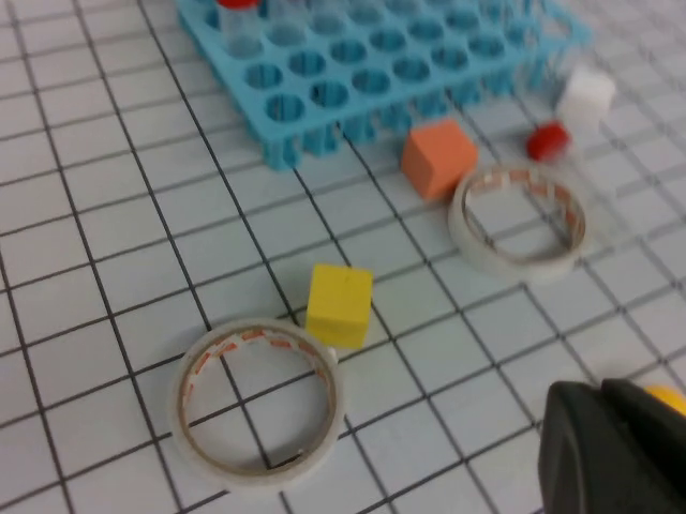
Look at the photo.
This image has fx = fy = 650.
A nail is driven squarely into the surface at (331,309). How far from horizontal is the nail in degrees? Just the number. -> 86
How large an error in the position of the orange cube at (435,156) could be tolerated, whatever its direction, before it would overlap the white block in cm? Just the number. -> 11.1
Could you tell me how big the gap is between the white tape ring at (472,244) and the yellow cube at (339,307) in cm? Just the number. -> 8.6
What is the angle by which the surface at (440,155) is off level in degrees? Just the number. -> 3
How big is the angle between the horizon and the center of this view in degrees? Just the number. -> 55
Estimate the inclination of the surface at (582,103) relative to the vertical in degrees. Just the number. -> 6
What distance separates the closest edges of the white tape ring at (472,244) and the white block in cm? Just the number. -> 6.5
